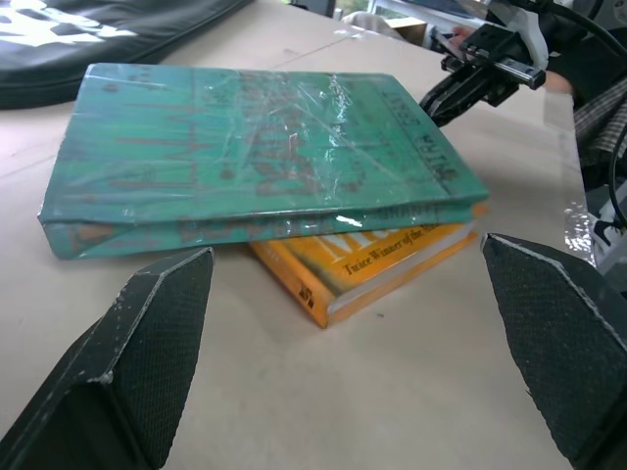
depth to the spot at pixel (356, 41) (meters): 0.604
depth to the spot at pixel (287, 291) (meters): 0.210
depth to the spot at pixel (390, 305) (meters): 0.216
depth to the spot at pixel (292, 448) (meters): 0.151
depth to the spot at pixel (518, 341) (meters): 0.084
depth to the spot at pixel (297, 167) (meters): 0.229
